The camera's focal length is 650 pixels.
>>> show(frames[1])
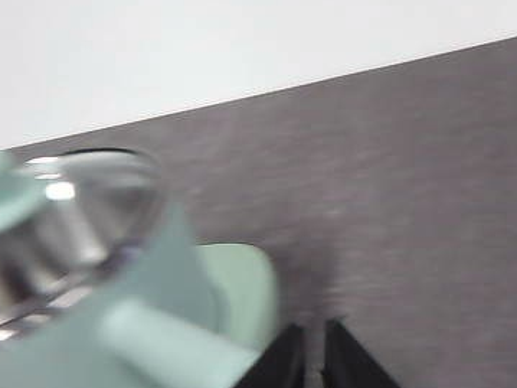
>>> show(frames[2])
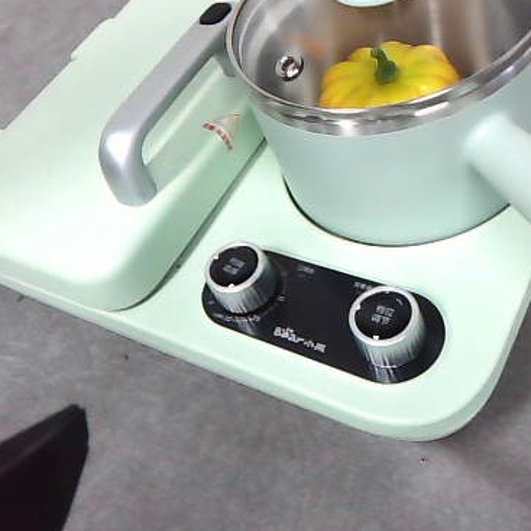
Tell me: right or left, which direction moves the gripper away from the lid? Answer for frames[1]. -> right
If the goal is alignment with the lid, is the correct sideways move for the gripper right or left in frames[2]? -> right
